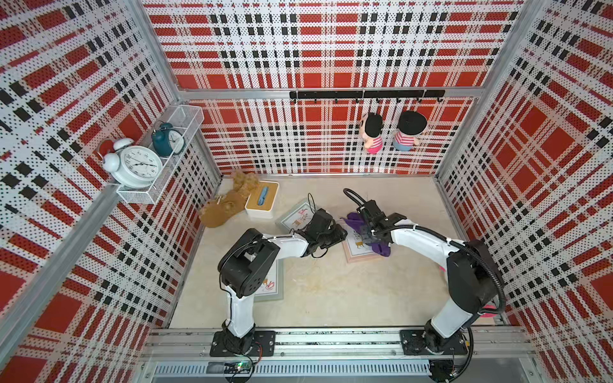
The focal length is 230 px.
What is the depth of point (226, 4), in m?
0.715
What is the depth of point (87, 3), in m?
0.577
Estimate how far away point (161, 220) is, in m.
0.839
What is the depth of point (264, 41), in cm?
78.9
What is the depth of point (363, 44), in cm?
79.8
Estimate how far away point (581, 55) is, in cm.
59.7
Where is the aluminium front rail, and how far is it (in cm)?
(160, 343), 76.4 cm
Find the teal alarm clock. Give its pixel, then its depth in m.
(167, 141), 0.722 m
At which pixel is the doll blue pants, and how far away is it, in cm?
(411, 123), 94.2 cm
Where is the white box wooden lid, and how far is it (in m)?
(252, 208), 1.053 m
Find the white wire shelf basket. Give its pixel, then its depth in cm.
(187, 119), 92.2 cm
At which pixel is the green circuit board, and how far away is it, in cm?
(231, 367), 72.9 cm
